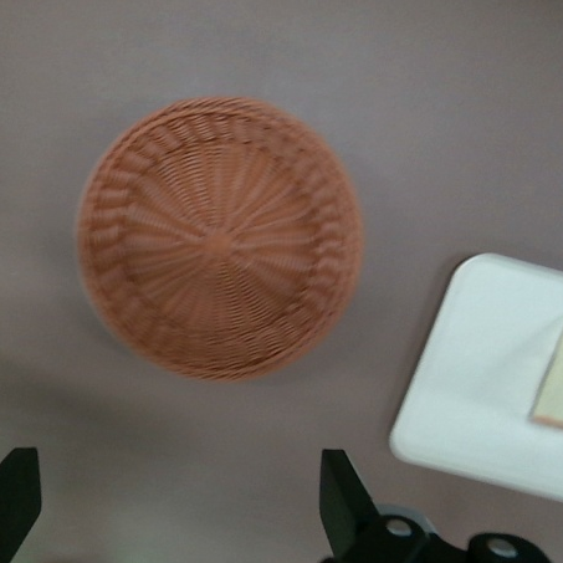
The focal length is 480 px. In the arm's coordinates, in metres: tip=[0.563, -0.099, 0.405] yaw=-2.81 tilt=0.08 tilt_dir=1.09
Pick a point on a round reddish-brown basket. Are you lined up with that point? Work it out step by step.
Round reddish-brown basket: at (220, 228)
Going straight down, the gripper lands at: (227, 271)
Offset right in the image ≈ -0.006 m
Offset up in the image ≈ 0.049 m
Image right, in the arm's axes = (cos(yaw), sin(yaw)) = (cos(-2.81), sin(-2.81)) = (-0.946, -0.326)
Image up, in the arm's axes = (-sin(yaw), cos(yaw)) = (0.326, -0.946)
Move = offset right · image right + offset up · image up = -0.006 · (-0.946, -0.326) + 0.049 · (0.326, -0.946) = (0.022, -0.044) m
Goal = tip + move = (0.563, -0.099) + (0.022, -0.044) = (0.585, -0.143) m
Distance to move = √(0.022² + (-0.044)²) = 0.049 m
Lined up (within 0.02 m)? 0.049 ≥ 0.02, so no
